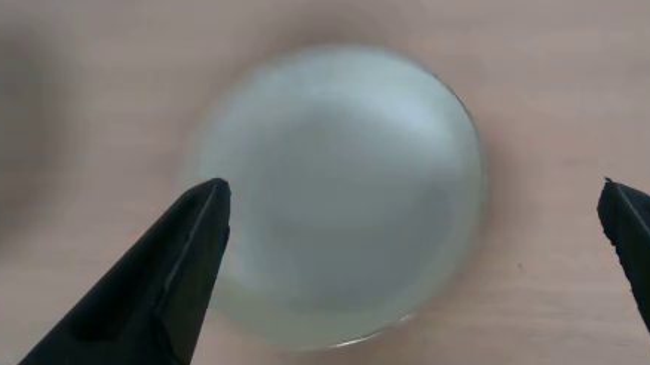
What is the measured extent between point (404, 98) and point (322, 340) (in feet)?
0.402

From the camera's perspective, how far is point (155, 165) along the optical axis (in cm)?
27.8

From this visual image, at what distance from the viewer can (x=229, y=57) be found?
30.3 cm

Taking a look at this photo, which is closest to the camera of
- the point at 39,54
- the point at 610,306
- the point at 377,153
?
the point at 610,306

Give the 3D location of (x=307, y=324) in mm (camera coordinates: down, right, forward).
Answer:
(60, -7, 204)

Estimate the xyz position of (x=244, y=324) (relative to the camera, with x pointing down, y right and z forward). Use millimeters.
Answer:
(61, -34, 210)

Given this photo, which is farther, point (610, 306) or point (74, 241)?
point (74, 241)

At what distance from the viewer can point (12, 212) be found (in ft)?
0.951

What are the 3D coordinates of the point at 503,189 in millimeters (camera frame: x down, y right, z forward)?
(3, 84, 218)

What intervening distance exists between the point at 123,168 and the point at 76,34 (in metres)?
0.125

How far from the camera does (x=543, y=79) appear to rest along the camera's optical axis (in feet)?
0.783

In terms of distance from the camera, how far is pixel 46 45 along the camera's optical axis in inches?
13.87

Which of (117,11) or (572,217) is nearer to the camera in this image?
(572,217)

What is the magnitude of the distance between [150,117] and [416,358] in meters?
0.205

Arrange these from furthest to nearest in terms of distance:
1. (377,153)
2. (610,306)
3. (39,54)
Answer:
(39,54) → (377,153) → (610,306)

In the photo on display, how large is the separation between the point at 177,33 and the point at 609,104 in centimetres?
26.0

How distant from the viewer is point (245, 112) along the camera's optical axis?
274 millimetres

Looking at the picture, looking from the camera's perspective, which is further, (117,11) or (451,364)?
(117,11)

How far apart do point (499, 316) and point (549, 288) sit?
0.025m

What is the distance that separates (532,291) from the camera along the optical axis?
0.194 metres

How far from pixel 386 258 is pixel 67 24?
28.5cm

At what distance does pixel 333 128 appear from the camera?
0.258m

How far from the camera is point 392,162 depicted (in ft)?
0.786
